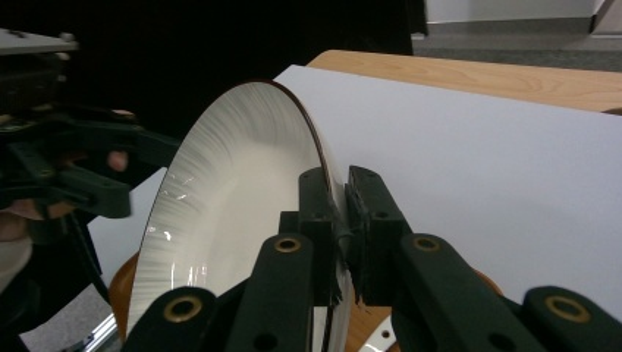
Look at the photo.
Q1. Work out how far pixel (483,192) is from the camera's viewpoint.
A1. It's roughly 30.7 centimetres from the lens.

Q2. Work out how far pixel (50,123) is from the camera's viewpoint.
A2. It's roughly 22.6 centimetres from the lens.

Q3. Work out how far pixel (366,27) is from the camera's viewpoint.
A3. It's roughly 139.3 centimetres from the lens.

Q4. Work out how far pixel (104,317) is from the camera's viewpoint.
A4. It's roughly 131.7 centimetres from the lens.

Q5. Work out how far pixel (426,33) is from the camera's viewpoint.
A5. It's roughly 187.1 centimetres from the lens.

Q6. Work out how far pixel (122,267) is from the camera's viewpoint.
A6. It's roughly 41.3 centimetres from the lens.

